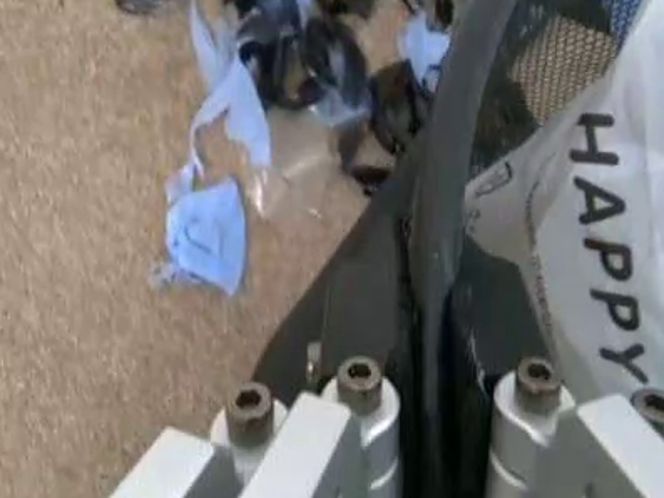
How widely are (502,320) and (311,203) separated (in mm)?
301

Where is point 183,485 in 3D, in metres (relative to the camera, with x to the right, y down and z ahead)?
(-0.020, 0.024, 0.075)

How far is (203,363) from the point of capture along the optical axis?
0.36 metres

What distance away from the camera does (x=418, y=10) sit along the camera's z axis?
45.1cm

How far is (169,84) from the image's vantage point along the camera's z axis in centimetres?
38.2

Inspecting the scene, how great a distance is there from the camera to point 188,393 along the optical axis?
0.35 m

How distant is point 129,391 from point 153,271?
58 millimetres

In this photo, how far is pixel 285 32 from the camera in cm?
39.9

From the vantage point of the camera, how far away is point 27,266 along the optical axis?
337 millimetres

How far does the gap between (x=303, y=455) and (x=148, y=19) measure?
14.19 inches

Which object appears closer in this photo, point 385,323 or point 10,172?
point 385,323

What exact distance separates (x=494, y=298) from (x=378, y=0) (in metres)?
0.37

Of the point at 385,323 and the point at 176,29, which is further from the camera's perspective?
the point at 176,29

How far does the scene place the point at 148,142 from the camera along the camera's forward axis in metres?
0.37

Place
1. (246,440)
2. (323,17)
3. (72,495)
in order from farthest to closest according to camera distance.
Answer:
1. (323,17)
2. (72,495)
3. (246,440)

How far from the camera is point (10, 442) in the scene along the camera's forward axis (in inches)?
12.62

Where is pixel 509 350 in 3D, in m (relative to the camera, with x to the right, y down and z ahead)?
(0.033, 0.014, 0.098)

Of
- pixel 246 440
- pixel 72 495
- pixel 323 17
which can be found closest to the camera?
pixel 246 440

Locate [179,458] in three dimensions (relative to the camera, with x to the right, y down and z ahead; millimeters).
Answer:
(-22, 23, 79)

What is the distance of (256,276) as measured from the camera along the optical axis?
1.254ft

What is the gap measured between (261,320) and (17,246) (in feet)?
0.50

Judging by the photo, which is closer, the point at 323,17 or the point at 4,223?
the point at 4,223

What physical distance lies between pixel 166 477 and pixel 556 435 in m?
0.06
